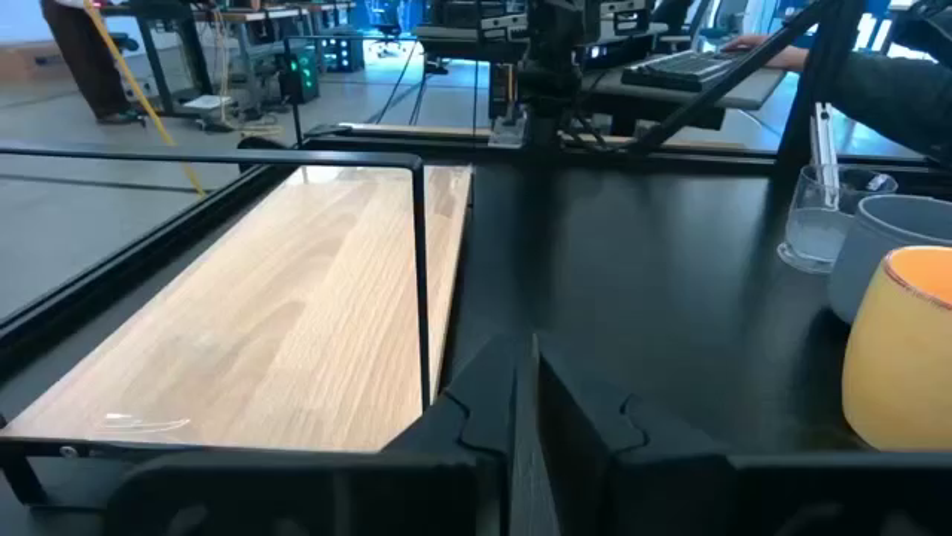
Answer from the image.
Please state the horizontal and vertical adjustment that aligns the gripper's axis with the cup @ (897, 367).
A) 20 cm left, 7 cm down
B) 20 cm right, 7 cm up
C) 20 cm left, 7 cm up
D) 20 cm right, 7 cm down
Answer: D
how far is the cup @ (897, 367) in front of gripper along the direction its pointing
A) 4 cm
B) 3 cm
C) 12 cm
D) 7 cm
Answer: C
